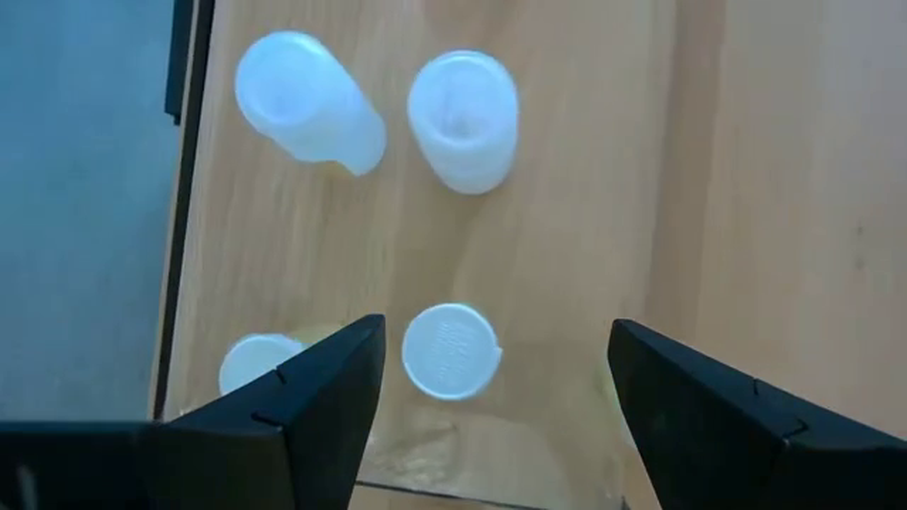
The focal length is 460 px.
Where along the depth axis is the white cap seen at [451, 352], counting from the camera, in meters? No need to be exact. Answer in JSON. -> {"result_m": 0.13}
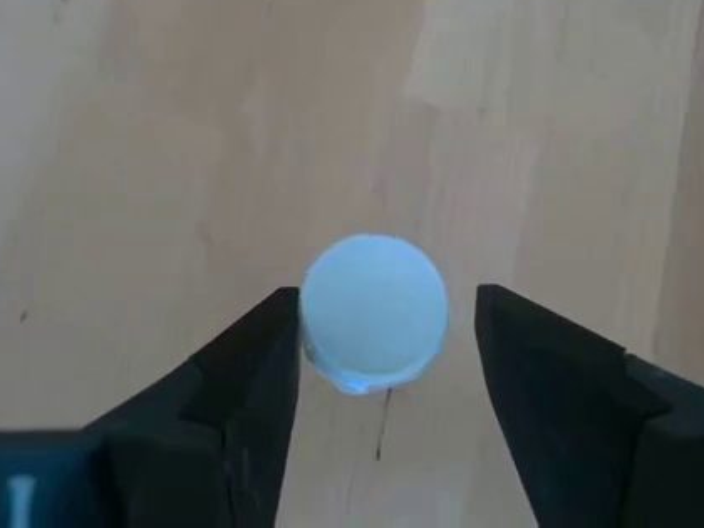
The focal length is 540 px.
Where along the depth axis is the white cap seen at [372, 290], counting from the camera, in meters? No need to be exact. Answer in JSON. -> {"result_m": 0.09}
